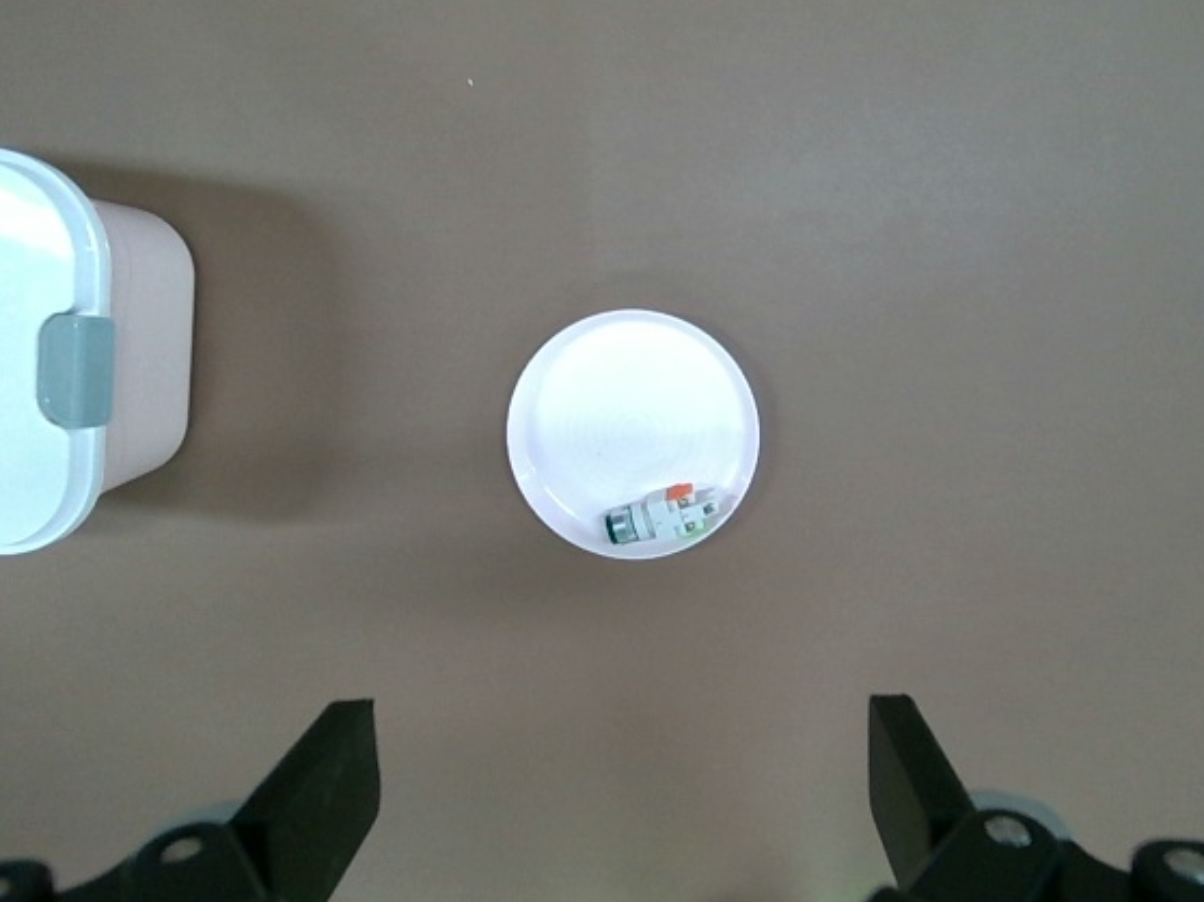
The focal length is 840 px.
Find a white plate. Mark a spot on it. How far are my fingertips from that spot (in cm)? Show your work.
Where the fingertips would meet: pixel (623, 711), depth ≈ 16.4 cm
White plate: pixel (633, 404), depth ≈ 62.0 cm
Forward = object depth - fingertip depth = 62.0 - 16.4 = 45.6 cm
Right of the fingertips ≈ -2.3 cm
Down from the fingertips ≈ -6.2 cm
Straight-line distance = sqrt(forward^2 + right^2 + down^2) = sqrt(45.6^2 + (-2.3)^2 + (-6.2)^2) = 46.1 cm
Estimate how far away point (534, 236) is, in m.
0.61
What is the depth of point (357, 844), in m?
0.14
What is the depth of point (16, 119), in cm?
60.9
